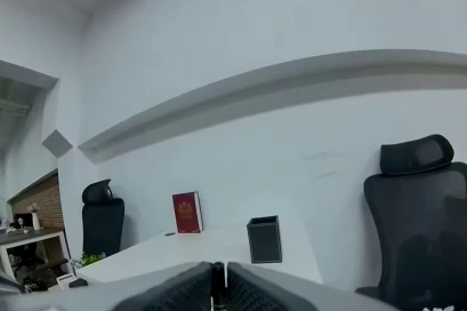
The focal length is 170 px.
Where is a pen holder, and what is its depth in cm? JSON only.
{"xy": [265, 238], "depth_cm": 44.3}
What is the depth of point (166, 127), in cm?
103.1
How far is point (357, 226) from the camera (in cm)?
68.8
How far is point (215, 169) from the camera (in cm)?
92.5
